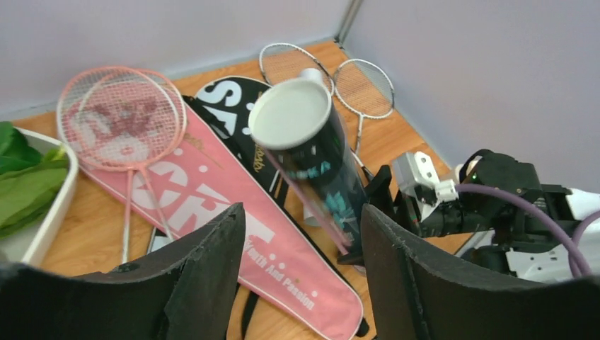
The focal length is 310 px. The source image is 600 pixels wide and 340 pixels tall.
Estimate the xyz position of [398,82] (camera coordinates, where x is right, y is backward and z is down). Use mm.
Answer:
(289, -948, -280)

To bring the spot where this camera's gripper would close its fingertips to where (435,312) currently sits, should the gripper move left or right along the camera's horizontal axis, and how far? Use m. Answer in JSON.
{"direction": "right", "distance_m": 0.029}

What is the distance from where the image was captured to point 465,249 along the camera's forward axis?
731 millimetres

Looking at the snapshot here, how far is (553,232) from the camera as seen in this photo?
12.83 inches

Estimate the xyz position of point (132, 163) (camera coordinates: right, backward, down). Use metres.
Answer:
(-0.321, -0.564, -0.017)

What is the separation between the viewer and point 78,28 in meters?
0.538

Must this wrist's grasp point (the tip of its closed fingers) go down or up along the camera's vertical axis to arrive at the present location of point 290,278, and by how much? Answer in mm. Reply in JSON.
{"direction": "down", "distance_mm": 174}

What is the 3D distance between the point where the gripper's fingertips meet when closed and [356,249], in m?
0.266

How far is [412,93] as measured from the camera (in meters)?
0.927

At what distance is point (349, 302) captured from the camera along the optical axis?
1.849 feet

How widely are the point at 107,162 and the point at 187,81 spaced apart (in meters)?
0.281

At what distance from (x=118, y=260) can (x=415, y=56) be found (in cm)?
86.7

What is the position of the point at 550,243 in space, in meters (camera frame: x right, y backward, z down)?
(0.287, -0.354, 0.082)

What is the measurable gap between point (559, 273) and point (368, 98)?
603 millimetres

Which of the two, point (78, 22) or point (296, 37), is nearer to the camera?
point (78, 22)

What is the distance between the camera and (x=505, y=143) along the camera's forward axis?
77.9cm

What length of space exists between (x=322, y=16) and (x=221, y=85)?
40.5cm

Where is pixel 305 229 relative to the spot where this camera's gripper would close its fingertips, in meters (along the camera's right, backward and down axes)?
(0.001, -0.480, 0.098)

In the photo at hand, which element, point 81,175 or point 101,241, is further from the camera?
point 81,175

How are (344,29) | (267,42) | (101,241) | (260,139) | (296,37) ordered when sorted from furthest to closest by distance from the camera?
1. (344,29)
2. (296,37)
3. (267,42)
4. (101,241)
5. (260,139)

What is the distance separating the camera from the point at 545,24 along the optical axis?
0.622 meters

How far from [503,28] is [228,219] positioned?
0.813 metres

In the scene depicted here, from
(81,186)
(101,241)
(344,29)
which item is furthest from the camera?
(344,29)

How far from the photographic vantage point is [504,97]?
0.735 metres

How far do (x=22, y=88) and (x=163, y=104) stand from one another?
24.3 centimetres

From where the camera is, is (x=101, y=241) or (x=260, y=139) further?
(x=101, y=241)

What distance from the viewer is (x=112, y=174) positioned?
1.791 feet
